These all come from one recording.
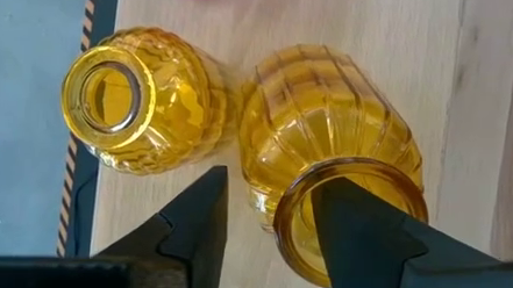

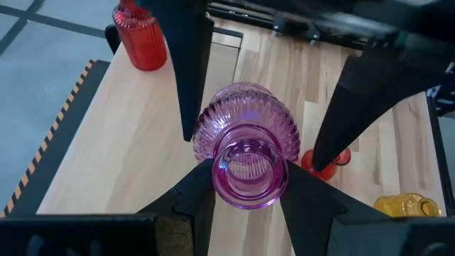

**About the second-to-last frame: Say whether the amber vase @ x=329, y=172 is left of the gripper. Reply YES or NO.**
NO

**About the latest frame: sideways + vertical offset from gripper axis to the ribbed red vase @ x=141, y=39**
Move 13.2 cm left and 6.5 cm up.

